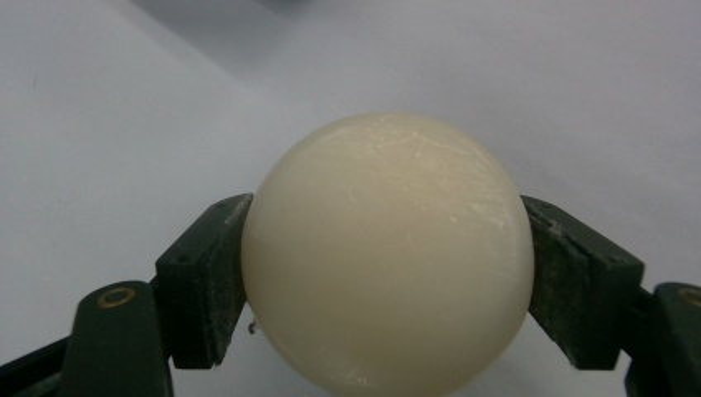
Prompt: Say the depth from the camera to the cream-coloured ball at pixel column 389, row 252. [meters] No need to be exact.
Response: I'd say 0.08 meters.

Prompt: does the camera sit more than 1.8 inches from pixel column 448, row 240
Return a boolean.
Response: True

